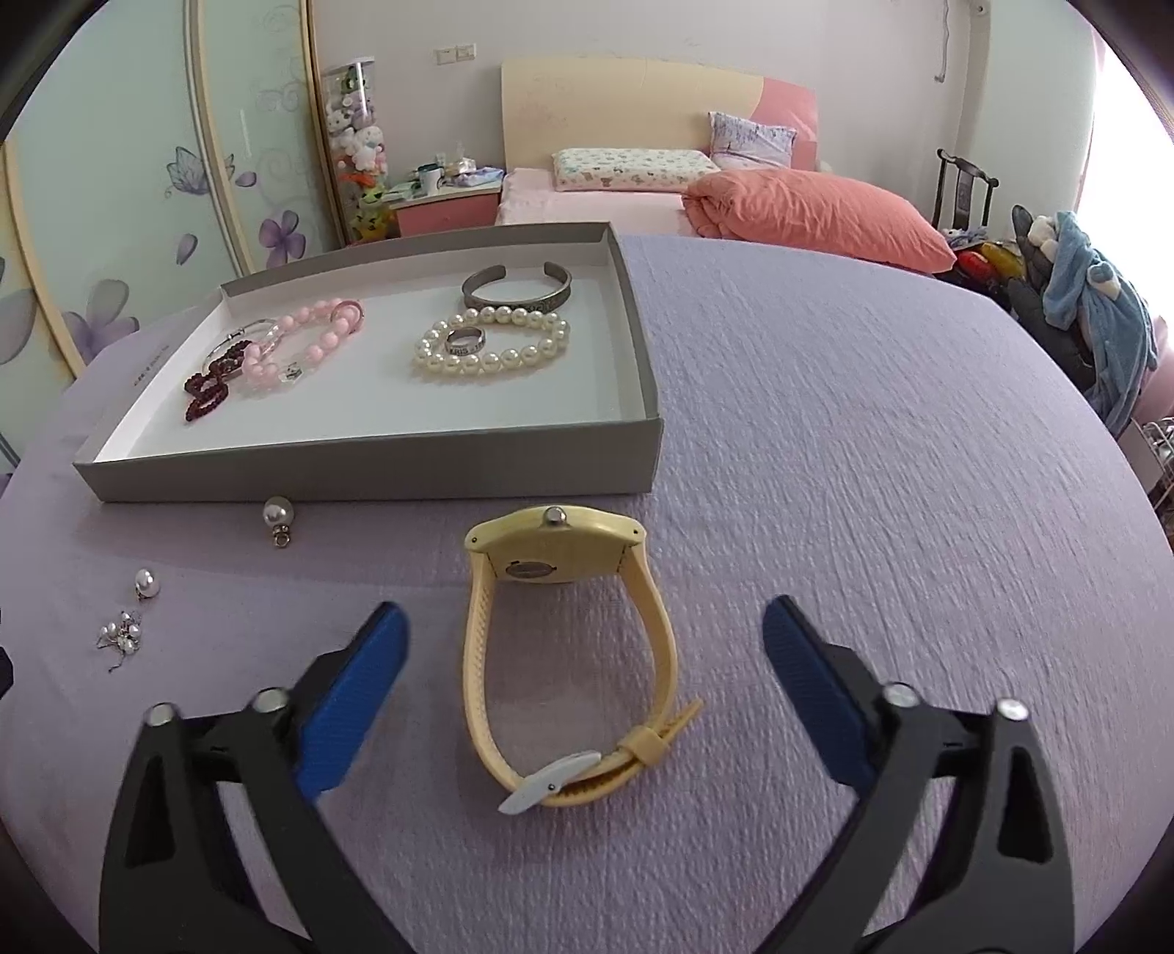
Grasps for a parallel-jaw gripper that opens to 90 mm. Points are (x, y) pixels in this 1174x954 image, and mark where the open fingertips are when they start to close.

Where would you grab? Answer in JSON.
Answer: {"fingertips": [[432, 688], [702, 645]]}

